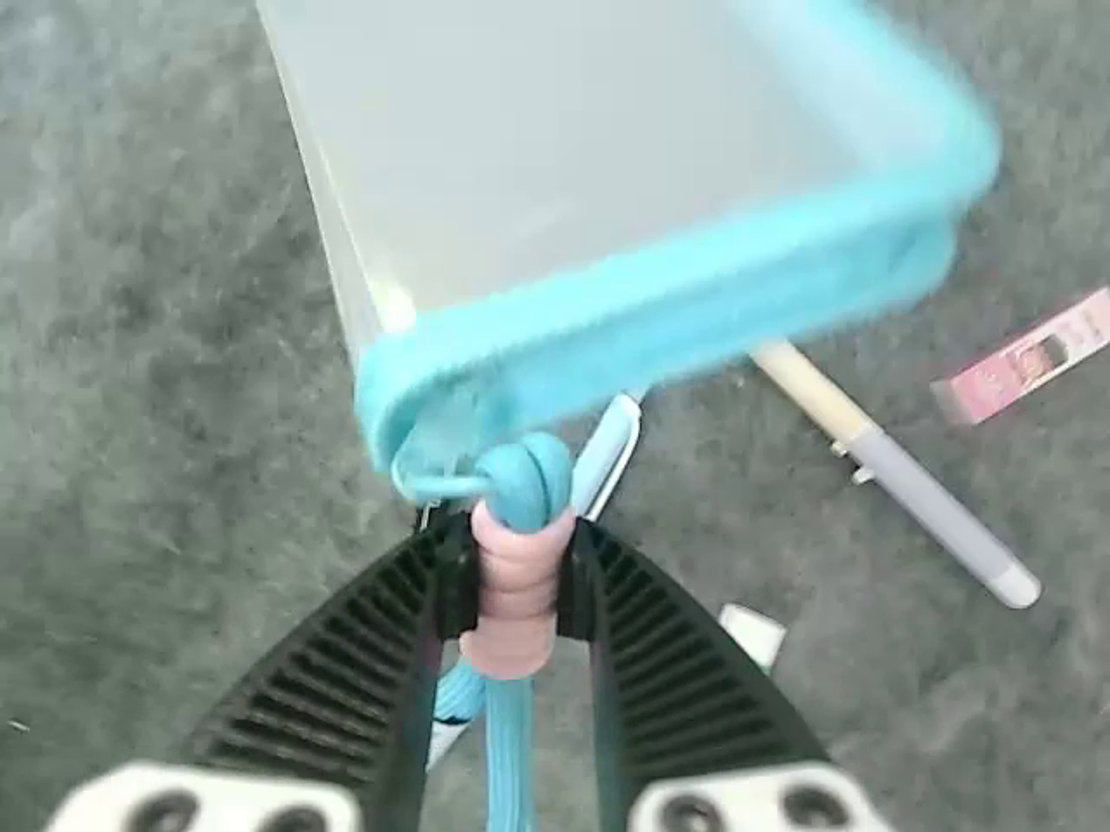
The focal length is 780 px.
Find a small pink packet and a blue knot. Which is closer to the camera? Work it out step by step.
Small pink packet: pixel (1024, 356), depth ≈ 24.9 cm
Blue knot: pixel (519, 477), depth ≈ 11.6 cm
Compare the depths: 11.6 < 24.9
Closer: blue knot
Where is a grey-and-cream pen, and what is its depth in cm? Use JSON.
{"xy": [894, 477], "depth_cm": 25.1}
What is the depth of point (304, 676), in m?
0.090
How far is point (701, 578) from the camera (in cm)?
25.4
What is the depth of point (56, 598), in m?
0.243
